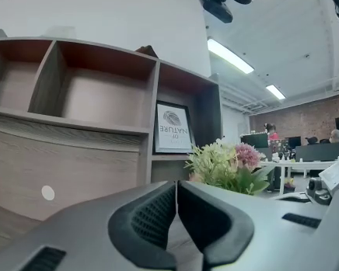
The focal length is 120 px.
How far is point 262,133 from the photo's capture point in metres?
1.983

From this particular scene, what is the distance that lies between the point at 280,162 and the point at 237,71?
92.21 inches

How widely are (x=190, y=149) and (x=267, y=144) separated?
2.328 metres

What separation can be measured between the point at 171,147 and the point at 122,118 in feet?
0.637

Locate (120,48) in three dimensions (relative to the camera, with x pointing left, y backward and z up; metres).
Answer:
(0.143, -0.268, 0.242)

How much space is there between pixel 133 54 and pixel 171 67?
0.125 meters

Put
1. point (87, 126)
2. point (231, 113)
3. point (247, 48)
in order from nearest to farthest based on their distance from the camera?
point (87, 126), point (247, 48), point (231, 113)

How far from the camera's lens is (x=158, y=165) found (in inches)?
16.96

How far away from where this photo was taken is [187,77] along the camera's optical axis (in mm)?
388

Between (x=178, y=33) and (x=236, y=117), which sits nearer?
(x=178, y=33)

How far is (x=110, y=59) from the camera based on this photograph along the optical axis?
301 mm

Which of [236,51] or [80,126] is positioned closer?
[80,126]

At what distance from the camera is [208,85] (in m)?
0.427

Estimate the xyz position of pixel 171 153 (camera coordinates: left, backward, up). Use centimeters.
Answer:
(-0.6, -37.8, -5.8)

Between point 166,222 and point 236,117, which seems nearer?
point 166,222

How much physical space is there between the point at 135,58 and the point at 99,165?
0.347 metres

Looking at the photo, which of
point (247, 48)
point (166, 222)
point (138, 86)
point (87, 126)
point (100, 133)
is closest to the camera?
point (166, 222)

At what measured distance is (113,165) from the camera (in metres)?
0.359

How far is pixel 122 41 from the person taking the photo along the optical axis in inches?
15.94

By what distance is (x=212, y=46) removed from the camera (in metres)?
1.507

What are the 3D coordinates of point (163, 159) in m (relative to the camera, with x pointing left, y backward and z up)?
(0.015, -0.305, -0.063)

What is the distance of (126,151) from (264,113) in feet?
18.579

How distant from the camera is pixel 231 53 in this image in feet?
5.109
